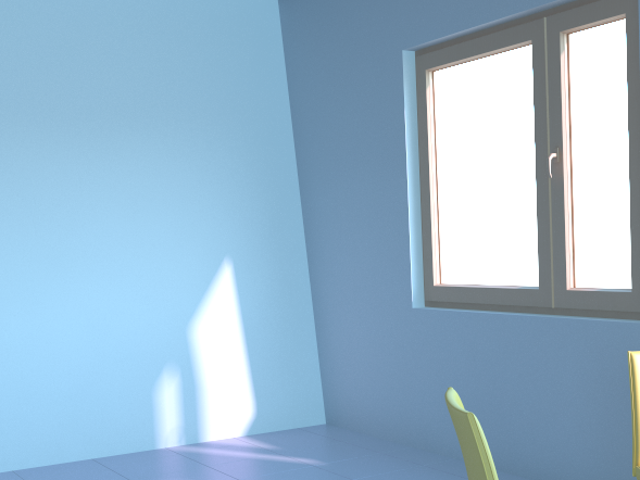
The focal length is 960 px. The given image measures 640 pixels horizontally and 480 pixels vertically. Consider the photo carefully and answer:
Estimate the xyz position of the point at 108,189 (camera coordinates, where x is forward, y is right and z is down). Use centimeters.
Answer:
(514, -111, -26)

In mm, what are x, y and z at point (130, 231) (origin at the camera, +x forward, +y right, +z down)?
(5167, -997, -39)

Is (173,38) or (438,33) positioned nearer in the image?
(438,33)

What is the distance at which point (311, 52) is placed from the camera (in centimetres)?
553

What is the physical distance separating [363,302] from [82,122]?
5.72 ft

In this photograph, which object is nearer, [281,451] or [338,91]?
[281,451]

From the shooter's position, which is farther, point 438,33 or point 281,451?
point 281,451

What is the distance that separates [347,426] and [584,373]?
1.89m

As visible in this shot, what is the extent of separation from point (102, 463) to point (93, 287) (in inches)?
35.4

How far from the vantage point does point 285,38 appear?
579 centimetres

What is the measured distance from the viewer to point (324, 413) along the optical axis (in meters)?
5.56

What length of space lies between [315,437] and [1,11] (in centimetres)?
272

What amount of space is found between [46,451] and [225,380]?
101cm

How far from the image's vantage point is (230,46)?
5.64 m

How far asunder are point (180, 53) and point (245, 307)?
1453mm

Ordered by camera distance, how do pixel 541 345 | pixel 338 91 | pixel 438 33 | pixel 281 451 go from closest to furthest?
1. pixel 541 345
2. pixel 438 33
3. pixel 281 451
4. pixel 338 91

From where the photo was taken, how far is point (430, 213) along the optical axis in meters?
4.70

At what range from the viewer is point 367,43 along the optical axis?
5.03m

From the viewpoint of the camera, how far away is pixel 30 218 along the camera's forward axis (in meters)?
4.92

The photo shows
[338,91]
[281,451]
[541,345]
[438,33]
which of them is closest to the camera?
[541,345]

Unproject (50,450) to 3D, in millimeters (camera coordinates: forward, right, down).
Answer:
(4850, -1352, 1057)

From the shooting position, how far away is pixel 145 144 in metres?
5.28

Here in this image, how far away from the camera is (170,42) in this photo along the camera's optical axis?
545cm
